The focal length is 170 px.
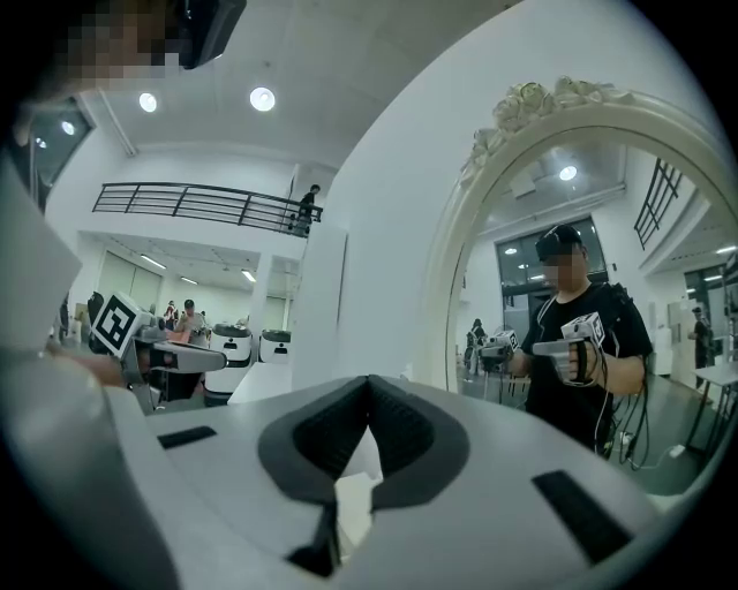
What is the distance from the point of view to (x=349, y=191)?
1.352 m

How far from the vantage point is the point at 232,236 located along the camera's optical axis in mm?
2581

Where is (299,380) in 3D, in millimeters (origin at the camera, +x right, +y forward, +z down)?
(-392, 884, 499)

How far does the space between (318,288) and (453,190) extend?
0.900m

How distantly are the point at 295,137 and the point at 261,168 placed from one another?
1054 millimetres

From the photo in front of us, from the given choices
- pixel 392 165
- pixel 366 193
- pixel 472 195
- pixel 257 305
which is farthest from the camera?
pixel 257 305

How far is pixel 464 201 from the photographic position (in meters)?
0.245

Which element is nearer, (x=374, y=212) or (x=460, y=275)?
(x=460, y=275)

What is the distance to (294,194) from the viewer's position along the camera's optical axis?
3.542 metres

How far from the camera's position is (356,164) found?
1333mm

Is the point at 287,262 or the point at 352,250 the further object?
the point at 287,262

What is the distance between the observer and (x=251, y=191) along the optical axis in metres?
2.934

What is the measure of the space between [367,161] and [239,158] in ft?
13.611

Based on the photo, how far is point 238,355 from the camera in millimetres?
1814

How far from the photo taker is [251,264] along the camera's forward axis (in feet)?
10.454

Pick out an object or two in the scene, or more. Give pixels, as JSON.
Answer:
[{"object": "mirror", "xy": [577, 287]}]

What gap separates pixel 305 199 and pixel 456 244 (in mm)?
4056

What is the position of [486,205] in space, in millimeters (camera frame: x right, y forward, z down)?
(193, 238, -143)
